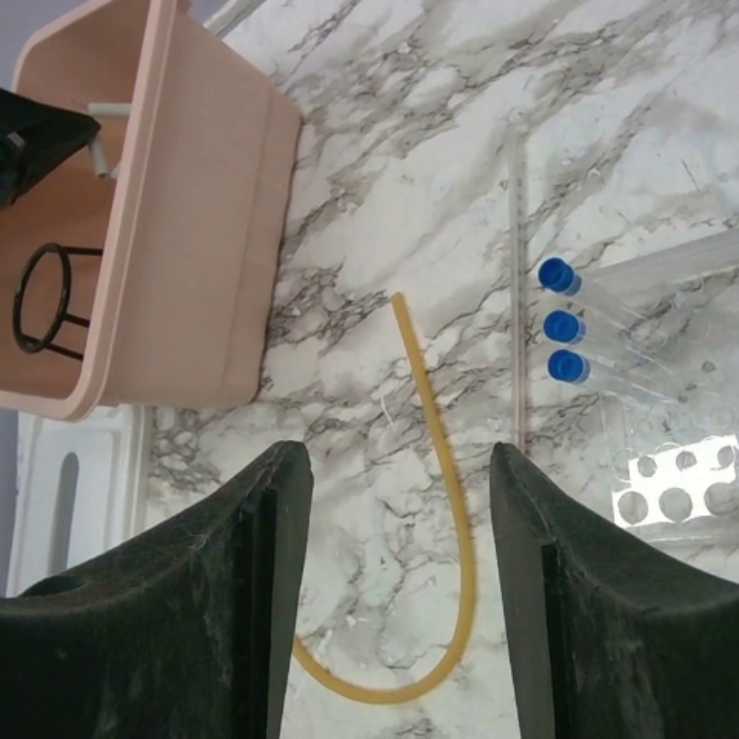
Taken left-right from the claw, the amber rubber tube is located 1.5 cm to the left.
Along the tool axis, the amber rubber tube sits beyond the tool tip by 2.7 cm.
